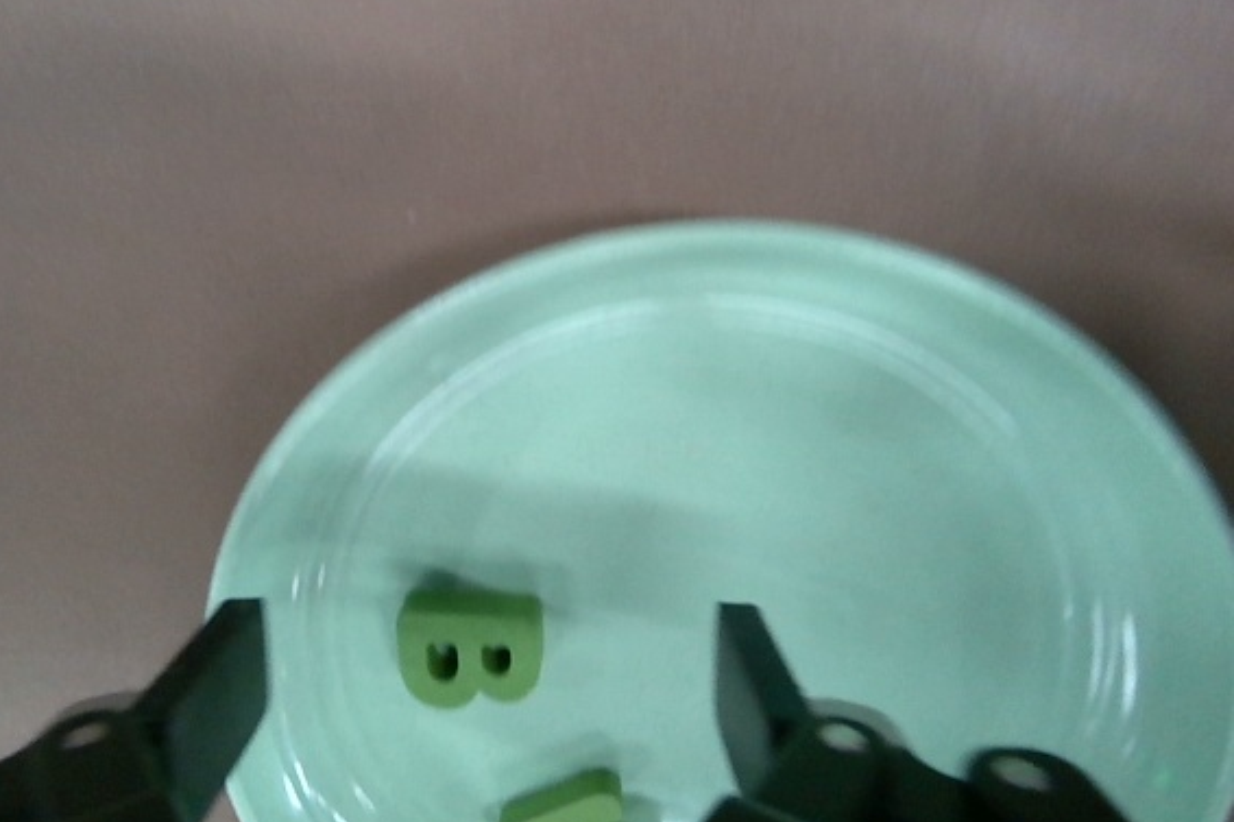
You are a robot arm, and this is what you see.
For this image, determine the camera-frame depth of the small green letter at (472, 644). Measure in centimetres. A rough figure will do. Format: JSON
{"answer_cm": 18}
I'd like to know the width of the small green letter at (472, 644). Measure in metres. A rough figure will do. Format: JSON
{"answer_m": 0.03}
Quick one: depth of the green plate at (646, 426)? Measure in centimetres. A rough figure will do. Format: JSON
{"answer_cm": 17}
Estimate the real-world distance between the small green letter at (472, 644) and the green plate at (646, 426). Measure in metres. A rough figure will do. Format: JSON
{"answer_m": 0.06}
